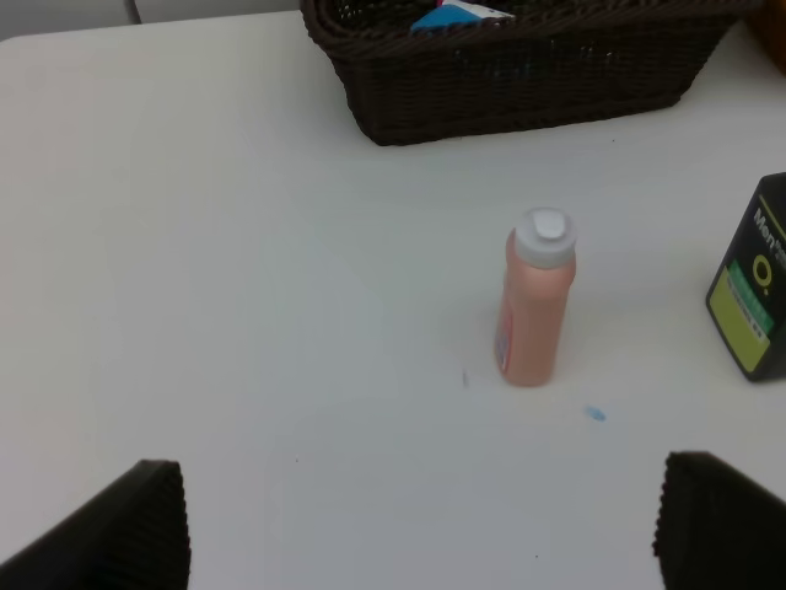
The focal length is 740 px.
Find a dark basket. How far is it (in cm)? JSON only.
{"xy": [566, 62], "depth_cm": 51.5}
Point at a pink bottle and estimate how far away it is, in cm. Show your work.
Position in the image: (542, 245)
Edge pixels: (504, 293), (566, 301)
Apparent size = √((566 - 504)² + (301 - 293)²) = 63 px
Actual size ≈ 3.0 cm
Distance from the camera = focal length · actual size / apparent size = 740 · 3.0 / 63 = 35.2 cm
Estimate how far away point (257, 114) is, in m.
0.595
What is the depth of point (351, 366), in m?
0.436
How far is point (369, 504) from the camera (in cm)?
37.9
